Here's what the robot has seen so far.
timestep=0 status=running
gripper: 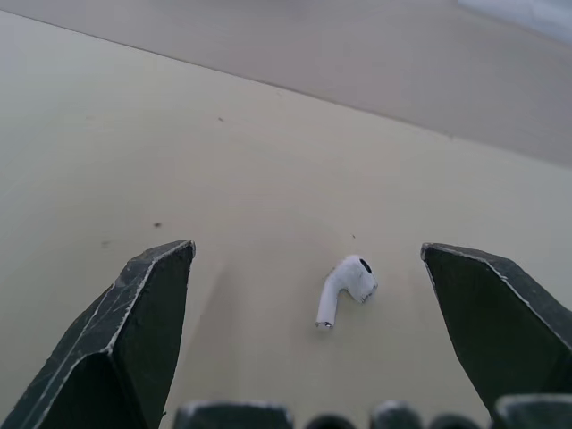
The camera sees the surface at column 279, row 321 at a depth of 0.119 m.
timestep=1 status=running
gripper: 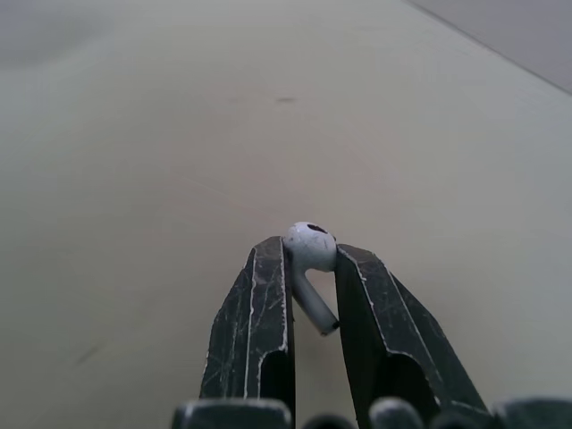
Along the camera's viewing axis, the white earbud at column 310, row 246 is 0.091 m out.
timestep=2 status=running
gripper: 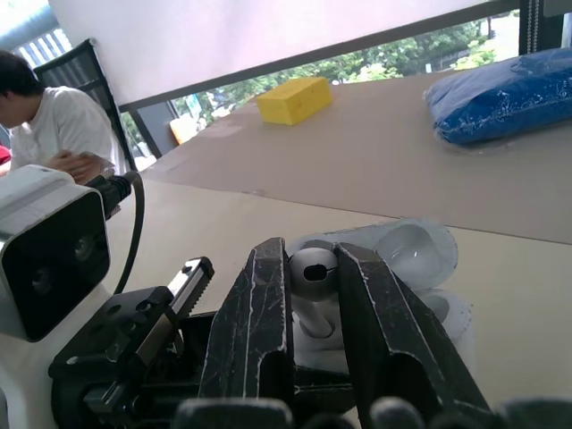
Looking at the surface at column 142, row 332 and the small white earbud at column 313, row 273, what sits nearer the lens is the small white earbud at column 313, row 273.
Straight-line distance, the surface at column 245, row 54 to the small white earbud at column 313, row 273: 0.979 m.
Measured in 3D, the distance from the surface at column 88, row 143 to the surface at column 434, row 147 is 0.999 m.
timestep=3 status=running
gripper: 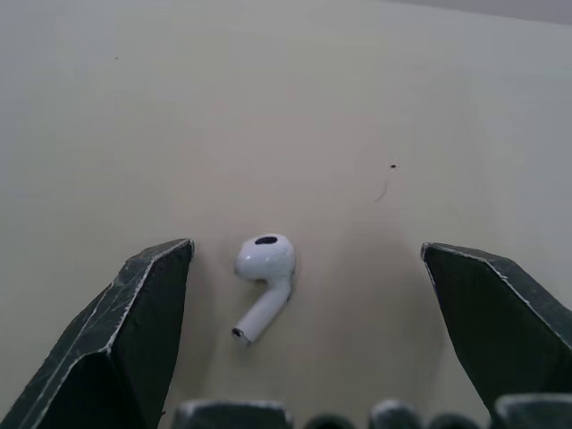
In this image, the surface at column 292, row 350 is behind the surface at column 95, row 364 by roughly 0.038 m.
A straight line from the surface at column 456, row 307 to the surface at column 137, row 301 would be 0.072 m long.
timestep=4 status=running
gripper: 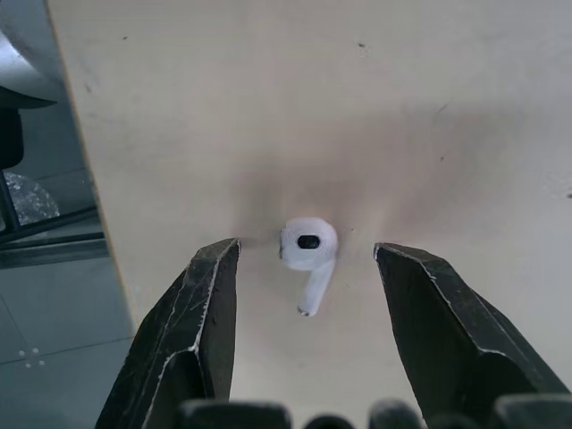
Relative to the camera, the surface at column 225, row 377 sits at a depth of 0.072 m.
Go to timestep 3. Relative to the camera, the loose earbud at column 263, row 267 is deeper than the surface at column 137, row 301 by 0.029 m.
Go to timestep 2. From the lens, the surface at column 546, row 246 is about 0.236 m away.
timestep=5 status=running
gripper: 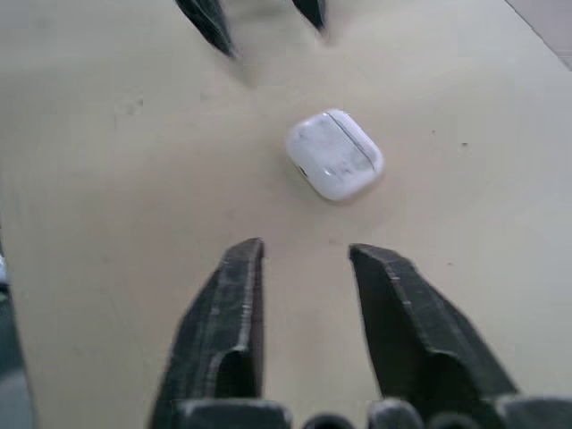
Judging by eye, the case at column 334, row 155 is 0.199 m from the camera.
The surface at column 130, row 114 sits 0.204 m from the camera.
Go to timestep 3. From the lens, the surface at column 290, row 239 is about 0.107 m away.
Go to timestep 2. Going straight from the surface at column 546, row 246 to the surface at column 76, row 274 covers 0.277 m.
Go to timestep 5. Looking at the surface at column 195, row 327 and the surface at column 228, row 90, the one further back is the surface at column 228, row 90.
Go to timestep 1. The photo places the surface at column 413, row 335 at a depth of 0.062 m.
